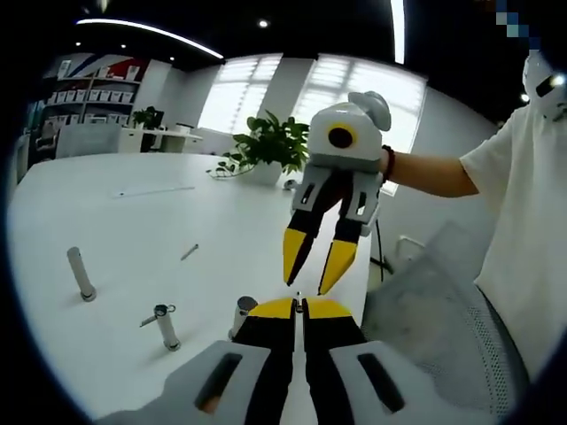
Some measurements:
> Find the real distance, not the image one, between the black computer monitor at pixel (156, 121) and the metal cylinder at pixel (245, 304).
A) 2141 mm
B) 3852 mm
B) 3852 mm
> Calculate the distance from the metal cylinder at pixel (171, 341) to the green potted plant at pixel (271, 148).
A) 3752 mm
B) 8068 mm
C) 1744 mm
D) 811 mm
D) 811 mm
